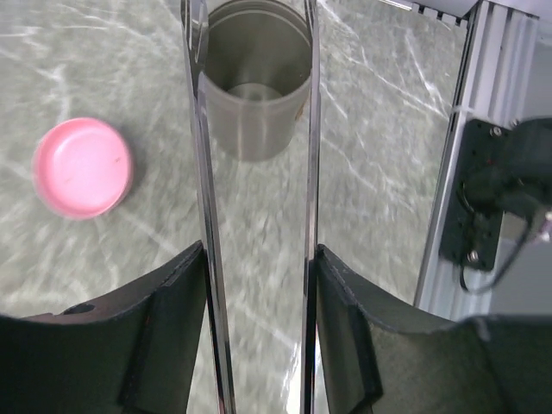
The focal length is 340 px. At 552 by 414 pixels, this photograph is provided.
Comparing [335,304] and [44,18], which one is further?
[44,18]

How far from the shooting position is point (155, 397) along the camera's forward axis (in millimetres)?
84

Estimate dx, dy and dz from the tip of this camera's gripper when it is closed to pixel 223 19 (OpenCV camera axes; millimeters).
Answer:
(-41, -191, 157)

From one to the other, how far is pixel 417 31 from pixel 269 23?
0.894 ft

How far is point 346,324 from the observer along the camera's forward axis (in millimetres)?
80

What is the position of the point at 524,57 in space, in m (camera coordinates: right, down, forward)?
(0.363, -0.220, 0.485)

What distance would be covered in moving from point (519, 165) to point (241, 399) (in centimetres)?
37.9

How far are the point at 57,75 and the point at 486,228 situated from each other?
0.575 metres

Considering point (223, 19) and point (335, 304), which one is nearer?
point (335, 304)

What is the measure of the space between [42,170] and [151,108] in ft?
0.474

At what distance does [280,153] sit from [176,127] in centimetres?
13.5

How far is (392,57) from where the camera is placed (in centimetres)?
46.7

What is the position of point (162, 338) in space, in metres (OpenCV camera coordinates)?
(-0.029, 0.034, 0.088)

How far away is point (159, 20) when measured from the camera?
1.461 feet

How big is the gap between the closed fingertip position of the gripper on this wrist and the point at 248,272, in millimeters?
262

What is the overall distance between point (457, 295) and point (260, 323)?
0.814 ft

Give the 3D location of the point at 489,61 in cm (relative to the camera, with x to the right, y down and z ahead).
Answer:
(30.8, -21.1, 47.8)

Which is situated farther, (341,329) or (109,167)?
(109,167)

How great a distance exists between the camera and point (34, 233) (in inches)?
15.28

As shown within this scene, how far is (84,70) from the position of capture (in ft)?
1.394

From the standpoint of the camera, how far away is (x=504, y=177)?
334mm

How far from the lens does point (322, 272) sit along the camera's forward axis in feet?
0.382

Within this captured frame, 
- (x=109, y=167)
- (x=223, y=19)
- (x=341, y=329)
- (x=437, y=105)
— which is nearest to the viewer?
(x=341, y=329)

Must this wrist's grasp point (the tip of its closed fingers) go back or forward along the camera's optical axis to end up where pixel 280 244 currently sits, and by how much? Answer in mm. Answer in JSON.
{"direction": "forward", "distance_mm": 262}

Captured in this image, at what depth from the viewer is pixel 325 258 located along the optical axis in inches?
4.77

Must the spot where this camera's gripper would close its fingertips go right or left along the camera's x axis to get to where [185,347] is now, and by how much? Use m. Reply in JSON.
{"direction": "left", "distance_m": 0.023}

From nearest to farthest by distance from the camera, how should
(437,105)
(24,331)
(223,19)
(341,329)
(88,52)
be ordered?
(24,331) < (341,329) < (223,19) < (88,52) < (437,105)
